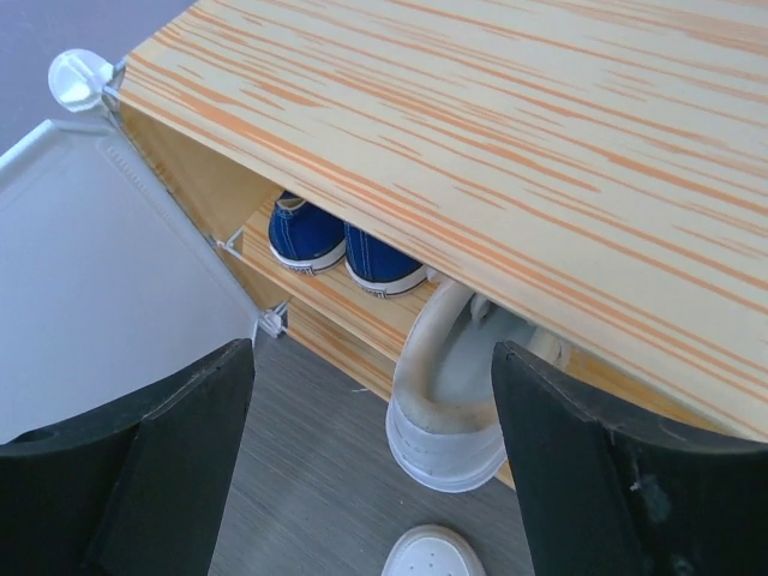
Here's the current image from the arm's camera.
1. Suppose a caption reads 'the white shoe at x=430, y=551 appears on the right side of the white sole at x=303, y=267'. Is the caption correct?
yes
2. If a cloth is pulled across the picture starting from the left edge, which gets covered first: the white sole at x=303, y=267 or the white shoe at x=430, y=551?
the white sole
3. If this image loads line by line from the top down, which of the white shoe at x=430, y=551 or the white sole at x=303, y=267 appears on screen first?
the white sole
